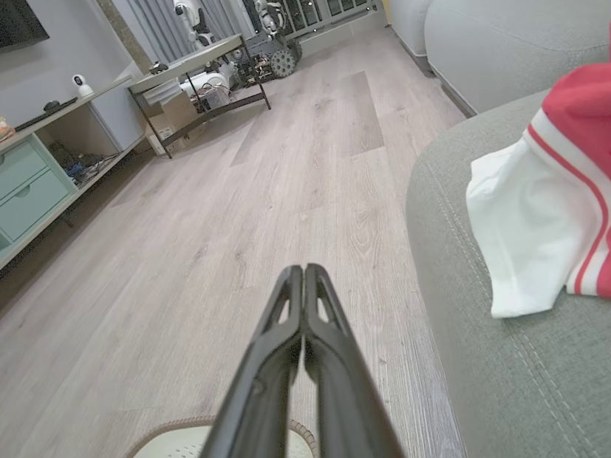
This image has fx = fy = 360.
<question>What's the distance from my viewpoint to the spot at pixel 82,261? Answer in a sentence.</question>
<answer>The distance between the lens and the spot at pixel 82,261 is 61.0 inches.</answer>
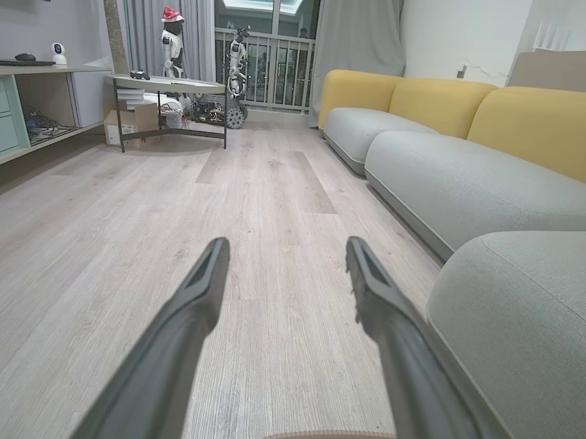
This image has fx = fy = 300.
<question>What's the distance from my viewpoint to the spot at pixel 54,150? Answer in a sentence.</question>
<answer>The distance between the lens and the spot at pixel 54,150 is 75.4 inches.</answer>
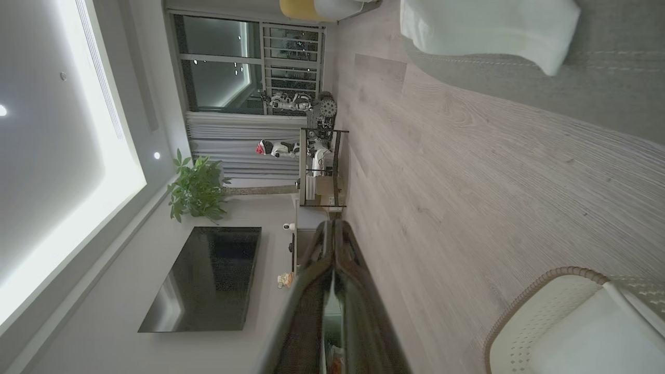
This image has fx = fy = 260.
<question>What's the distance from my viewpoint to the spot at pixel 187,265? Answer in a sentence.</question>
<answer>The distance between the lens and the spot at pixel 187,265 is 92.6 inches.</answer>
